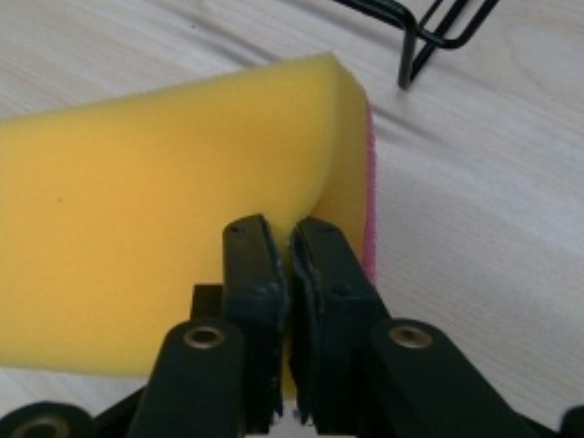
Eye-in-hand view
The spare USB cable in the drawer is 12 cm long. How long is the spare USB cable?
The spare USB cable is 12 cm long.

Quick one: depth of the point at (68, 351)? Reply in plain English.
Estimated at 12.9 cm.

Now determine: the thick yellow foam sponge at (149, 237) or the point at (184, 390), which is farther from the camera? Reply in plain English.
Probably the thick yellow foam sponge at (149, 237).

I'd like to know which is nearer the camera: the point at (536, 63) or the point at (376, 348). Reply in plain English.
It looks like the point at (376, 348) is nearer.

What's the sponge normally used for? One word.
Cleaning

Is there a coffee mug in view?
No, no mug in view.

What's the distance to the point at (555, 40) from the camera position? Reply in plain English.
Depth: 20.1 cm.

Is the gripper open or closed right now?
The gripper is nearly closed, with its jaws pinching the sponge.

